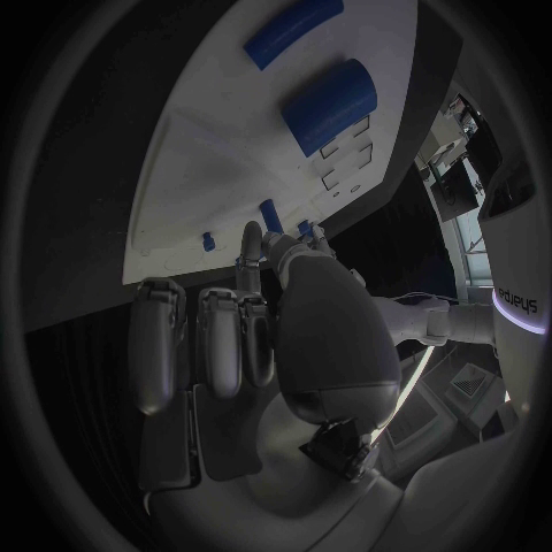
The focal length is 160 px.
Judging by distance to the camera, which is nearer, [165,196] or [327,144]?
[165,196]

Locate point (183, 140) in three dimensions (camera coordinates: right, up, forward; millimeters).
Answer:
(-50, 61, 67)

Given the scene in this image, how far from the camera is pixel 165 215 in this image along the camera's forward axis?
0.104 metres

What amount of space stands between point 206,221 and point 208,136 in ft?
0.251

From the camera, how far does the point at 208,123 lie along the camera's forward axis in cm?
7.4

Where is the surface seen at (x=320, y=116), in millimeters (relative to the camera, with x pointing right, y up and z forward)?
(28, 75, 71)

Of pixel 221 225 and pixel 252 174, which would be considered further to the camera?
pixel 221 225

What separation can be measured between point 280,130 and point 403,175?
438 millimetres

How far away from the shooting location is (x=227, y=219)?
0.160 m

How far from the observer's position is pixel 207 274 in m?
0.351

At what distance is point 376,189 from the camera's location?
330mm

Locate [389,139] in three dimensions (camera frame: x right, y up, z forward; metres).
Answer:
(0.164, 0.152, 0.149)

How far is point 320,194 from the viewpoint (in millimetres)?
237

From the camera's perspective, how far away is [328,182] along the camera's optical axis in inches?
6.61

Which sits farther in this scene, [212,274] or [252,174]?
[212,274]

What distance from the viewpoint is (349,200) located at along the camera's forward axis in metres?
0.312

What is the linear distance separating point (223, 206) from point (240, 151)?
0.153 feet

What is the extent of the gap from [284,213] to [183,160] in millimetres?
186

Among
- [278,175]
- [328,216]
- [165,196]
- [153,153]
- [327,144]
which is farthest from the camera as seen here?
[328,216]

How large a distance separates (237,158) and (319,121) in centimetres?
6.1

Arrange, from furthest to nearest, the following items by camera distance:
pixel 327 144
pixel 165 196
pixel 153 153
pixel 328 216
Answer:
1. pixel 328 216
2. pixel 327 144
3. pixel 165 196
4. pixel 153 153

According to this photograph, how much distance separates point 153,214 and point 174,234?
35 mm

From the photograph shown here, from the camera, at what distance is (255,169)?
11.9 centimetres
